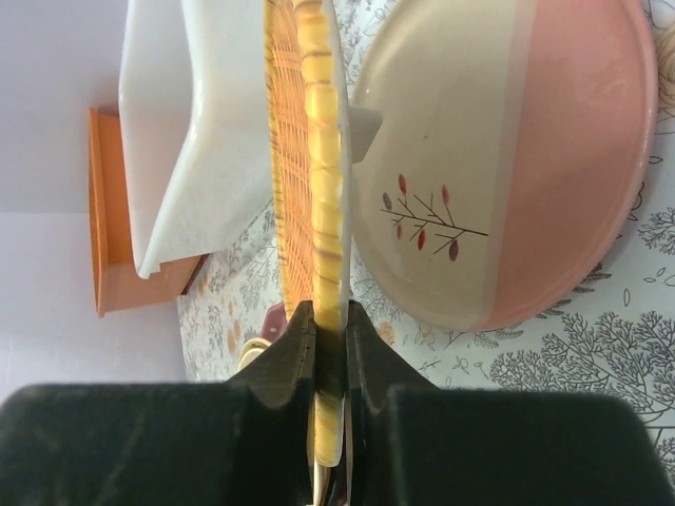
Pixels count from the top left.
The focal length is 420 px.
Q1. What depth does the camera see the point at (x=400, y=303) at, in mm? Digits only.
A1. 274

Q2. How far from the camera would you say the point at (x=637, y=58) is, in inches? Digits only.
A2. 7

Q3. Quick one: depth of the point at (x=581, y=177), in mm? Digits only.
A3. 187

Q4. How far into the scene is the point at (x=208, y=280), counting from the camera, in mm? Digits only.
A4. 733

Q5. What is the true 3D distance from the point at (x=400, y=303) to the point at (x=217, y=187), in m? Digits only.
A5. 0.20

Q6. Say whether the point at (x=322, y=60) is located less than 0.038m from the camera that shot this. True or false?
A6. False.

